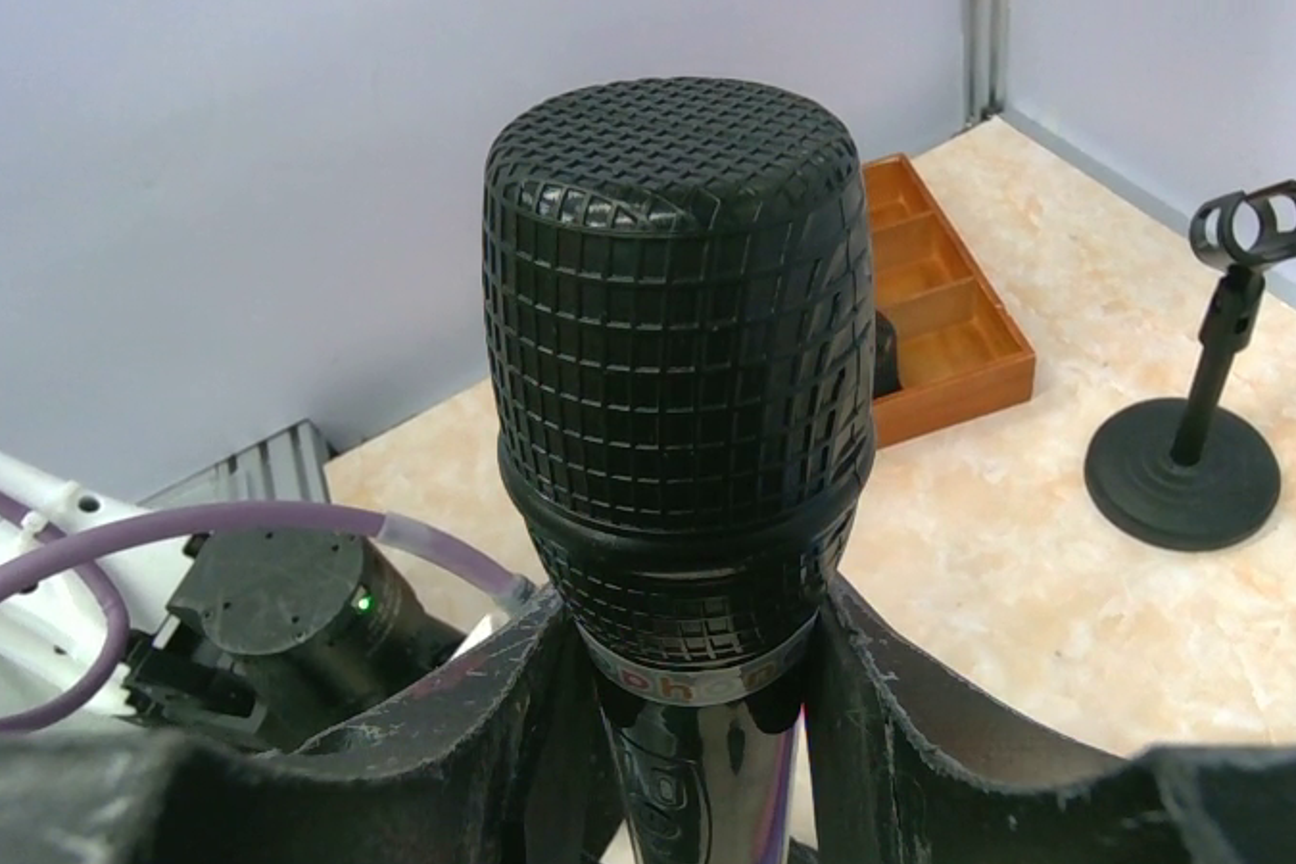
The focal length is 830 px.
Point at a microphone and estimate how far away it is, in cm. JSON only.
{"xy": [678, 277], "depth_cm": 7.1}
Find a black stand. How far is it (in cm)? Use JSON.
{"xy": [1183, 473], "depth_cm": 51.6}
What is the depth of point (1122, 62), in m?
0.674
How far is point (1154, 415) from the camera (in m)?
0.546
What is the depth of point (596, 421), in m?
0.080
